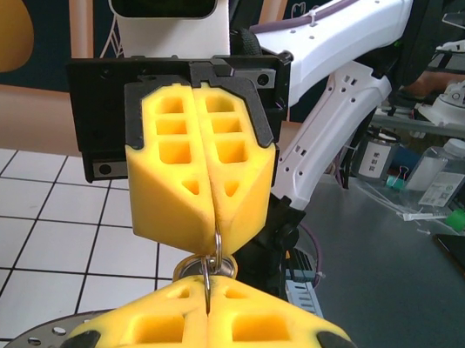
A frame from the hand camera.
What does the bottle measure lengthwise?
Around 16.3 centimetres.

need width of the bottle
Around 10.6 centimetres.

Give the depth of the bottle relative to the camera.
Around 69.7 centimetres.

